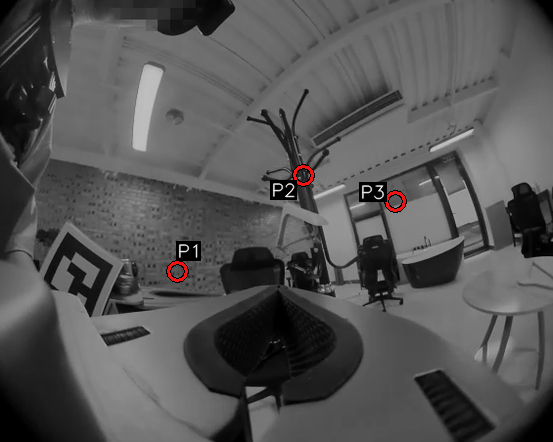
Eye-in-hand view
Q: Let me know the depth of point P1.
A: ~2.66 m
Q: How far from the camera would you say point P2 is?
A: ~0.66 m
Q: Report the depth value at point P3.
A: ~4.52 m
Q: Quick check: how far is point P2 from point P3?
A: ~5.74 m
